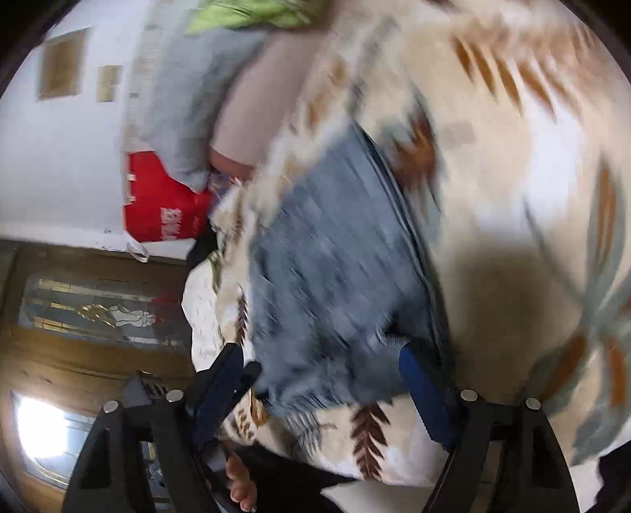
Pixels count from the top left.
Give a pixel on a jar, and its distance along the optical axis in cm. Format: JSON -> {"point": null, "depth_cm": null}
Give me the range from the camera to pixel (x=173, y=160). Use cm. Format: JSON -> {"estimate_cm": 67.8}
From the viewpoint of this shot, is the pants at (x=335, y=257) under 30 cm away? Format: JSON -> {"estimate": true}
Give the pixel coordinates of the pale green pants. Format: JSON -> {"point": null}
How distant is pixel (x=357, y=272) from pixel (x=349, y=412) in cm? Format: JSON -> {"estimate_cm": 12.4}
